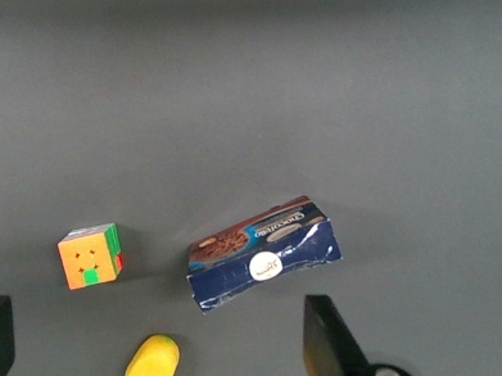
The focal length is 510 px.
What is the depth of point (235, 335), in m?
0.625
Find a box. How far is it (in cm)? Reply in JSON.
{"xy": [290, 236], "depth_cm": 51.1}
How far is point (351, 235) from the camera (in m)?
0.618
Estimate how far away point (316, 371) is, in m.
0.125
